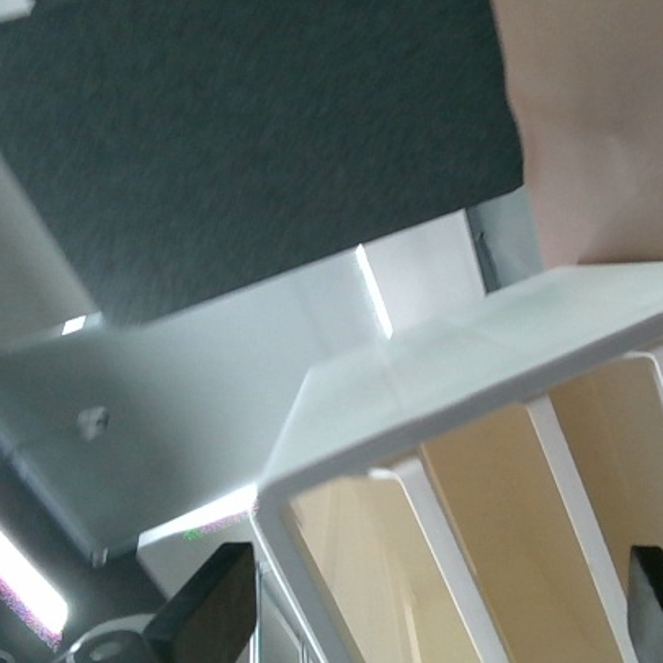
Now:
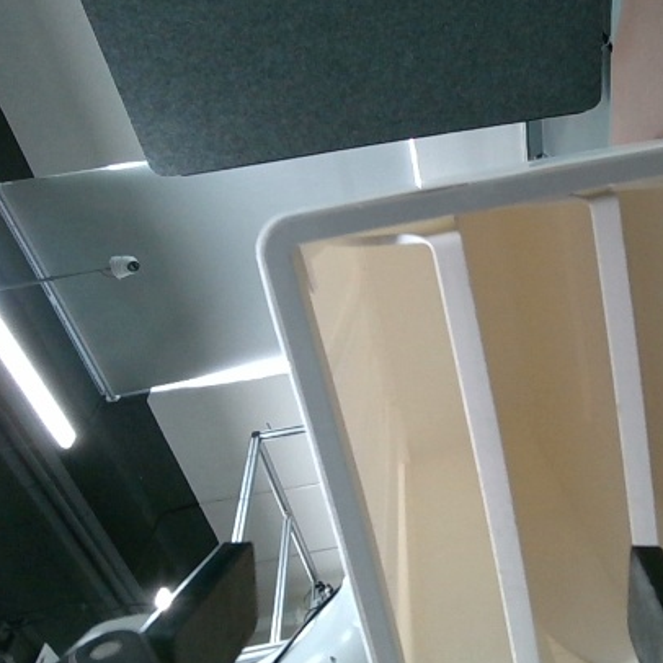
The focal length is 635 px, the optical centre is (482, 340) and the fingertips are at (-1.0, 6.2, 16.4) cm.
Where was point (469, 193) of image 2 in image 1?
[424, 426]
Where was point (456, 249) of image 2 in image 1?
[420, 475]
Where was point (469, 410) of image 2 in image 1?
[460, 605]
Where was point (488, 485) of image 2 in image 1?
[482, 649]
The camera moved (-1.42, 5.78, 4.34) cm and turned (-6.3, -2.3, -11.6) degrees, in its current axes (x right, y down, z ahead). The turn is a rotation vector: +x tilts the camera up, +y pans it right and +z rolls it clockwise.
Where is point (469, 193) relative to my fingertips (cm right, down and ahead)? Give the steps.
Match in image 1: (424, 426)
Lens distortion: small
Corrected for the turn = (424, 426) rotated by (6.3, 2.3, 11.6) degrees = (441, 345)
Disparity in y = 345 - 193 = 152 px
Pixels from centre = 345 - 340 = 5 px
Depth = (focal length * move down - pixels from centre * move ahead) / disparity = (635 * 5.78 - 5 * 4.34) / 152 = (3670.3 - 21.7) / 152 = 3648.6 / 152 = 24.0 cm
Right of the camera = (x - centre x) * depth / focal length = (469 - 482) * 24.0 / 635 = -0.5 cm
Down from the camera = (y - centre y) * depth / focal length = (193 - 340) * 24.0 / 635 = -5.6 cm
Offset = (right, down, depth) - fingertips = (-0.5, -5.6, 24.0) - (-1.0, 6.2, 16.4) = (0.5, -11.8, 7.6) cm
Between the fingers? no
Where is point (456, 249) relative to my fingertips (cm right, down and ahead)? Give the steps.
Match in image 1: (420, 475)
Lens distortion: small
Corrected for the turn = (420, 475) rotated by (6.3, 2.3, 11.6) degrees = (428, 391)
Disparity in y = 391 - 249 = 142 px
Pixels from centre = 391 - 340 = 51 px
Depth = (focal length * move down - pixels from centre * move ahead) / disparity = (635 * 5.78 - 51 * 4.34) / 142 = (3670.3 - 221.34) / 142 = 3448.96 / 142 = 24.3 cm
Right of the camera = (x - centre x) * depth / focal length = (456 - 482) * 24.3 / 635 = -1.0 cm
Down from the camera = (y - centre y) * depth / focal length = (249 - 340) * 24.3 / 635 = -3.5 cm
Offset = (right, down, depth) - fingertips = (-1.0, -3.5, 24.3) - (-1.0, 6.2, 16.4) = (0.0, -9.7, 7.9) cm
Between the fingers? no
